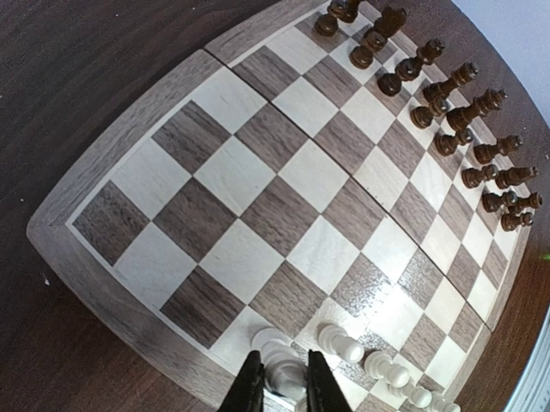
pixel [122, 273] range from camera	4.8 in
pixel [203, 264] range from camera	5.2 in
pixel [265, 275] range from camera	5.5 in
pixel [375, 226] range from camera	6.2 in
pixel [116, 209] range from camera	4.9 in
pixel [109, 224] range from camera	4.8 in
